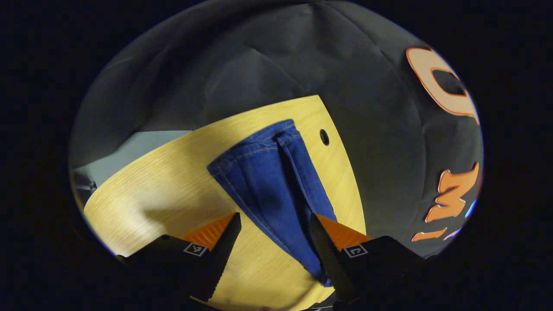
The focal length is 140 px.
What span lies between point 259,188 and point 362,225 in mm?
779

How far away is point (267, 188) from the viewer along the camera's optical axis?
197 mm

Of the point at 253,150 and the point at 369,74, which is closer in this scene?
the point at 253,150

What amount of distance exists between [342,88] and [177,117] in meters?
0.866

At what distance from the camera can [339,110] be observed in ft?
1.546

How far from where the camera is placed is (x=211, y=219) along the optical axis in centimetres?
13.5

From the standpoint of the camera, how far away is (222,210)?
0.488 ft

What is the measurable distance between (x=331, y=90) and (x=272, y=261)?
0.599 meters

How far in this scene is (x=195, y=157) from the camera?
0.467ft

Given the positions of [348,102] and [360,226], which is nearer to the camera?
[348,102]

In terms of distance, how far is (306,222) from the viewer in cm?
23.9

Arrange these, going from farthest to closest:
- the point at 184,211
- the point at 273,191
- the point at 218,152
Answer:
the point at 273,191
the point at 218,152
the point at 184,211

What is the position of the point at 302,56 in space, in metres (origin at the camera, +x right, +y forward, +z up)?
(0.096, 0.375, 0.431)

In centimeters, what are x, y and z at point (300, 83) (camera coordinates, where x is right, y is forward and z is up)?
(9.7, 48.9, 35.0)

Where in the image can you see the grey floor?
(142,144)

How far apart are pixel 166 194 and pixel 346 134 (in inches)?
23.28

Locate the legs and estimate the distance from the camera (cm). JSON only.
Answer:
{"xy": [268, 181], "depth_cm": 20.0}

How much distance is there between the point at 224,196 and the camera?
156mm

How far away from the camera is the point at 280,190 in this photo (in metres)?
0.213
